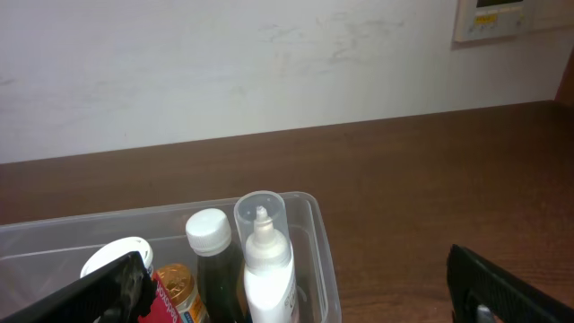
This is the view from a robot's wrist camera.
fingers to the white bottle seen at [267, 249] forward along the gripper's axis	6.0 cm.
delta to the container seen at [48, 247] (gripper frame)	Left 22.1 cm / down 11.5 cm / forward 13.8 cm.
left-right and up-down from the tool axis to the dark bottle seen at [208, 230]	Left 5.2 cm / down 5.5 cm.
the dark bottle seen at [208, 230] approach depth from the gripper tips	8.9 cm.
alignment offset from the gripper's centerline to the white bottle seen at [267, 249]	Left 1.0 cm / down 4.6 cm.
